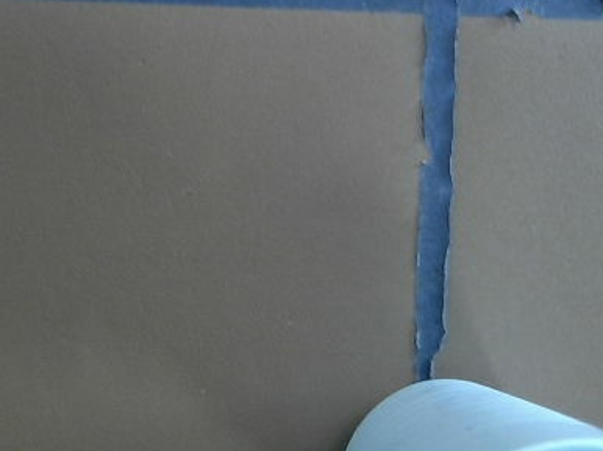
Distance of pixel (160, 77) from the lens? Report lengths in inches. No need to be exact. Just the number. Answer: 8
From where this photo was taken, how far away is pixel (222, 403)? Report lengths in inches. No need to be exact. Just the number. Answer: 8
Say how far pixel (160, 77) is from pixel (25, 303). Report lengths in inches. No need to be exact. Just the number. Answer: 3
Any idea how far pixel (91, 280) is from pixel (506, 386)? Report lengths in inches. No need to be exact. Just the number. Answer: 5
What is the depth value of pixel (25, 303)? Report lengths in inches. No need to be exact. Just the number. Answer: 8
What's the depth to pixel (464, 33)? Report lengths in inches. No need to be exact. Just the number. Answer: 8
